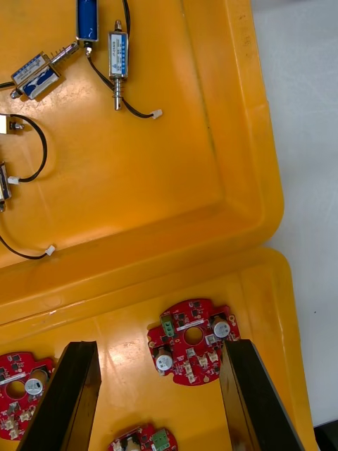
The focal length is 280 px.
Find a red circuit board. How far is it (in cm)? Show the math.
Pixel: (202, 362)
Endpoints: (173, 372), (211, 302)
Span in the image = √((211 - 173)² + (372 - 302)²) = 80 px
True span ≈ 8.2 cm
Depth = focal length × true span / span in the image = 280 × 8.2 / 80 = 28.7 cm
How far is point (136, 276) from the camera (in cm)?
19.2
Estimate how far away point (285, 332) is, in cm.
22.3
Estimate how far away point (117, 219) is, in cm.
24.5
